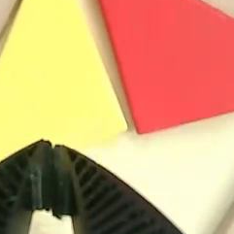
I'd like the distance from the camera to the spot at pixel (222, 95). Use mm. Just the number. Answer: 148
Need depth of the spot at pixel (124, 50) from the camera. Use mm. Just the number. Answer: 143
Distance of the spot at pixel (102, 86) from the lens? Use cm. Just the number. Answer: 14.3
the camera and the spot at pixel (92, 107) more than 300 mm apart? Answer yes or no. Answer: No.
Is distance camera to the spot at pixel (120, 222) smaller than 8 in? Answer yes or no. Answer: Yes.
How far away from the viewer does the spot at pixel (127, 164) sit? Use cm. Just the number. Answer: 15.8
